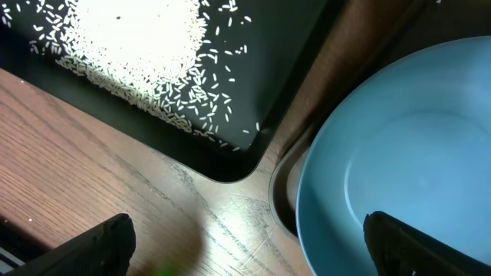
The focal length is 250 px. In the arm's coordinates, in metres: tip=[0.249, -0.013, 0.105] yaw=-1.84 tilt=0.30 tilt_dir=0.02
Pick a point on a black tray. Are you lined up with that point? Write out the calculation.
Black tray: pixel (284, 35)
Where the gripper would land: (256, 167)
Gap right in the picture ≈ 0.019 m
Gap up in the picture ≈ 0.094 m
Picture right, in the arm's axes = (cos(yaw), sin(yaw)) = (cos(-1.84), sin(-1.84)) = (-0.266, -0.964)
Picture up, in the arm's axes = (-sin(yaw), cos(yaw)) = (0.964, -0.266)
Move = gap right × picture right + gap up × picture up = 0.019 × (-0.266, -0.964) + 0.094 × (0.964, -0.266) = (0.086, -0.043) m
Target = tip + move = (0.249, -0.013) + (0.086, -0.043) = (0.335, -0.056) m
Length of the move = √(0.086² + (-0.043)²) = 0.096 m
Lined up (within 0.02 m)? 0.096 ≥ 0.02, so no
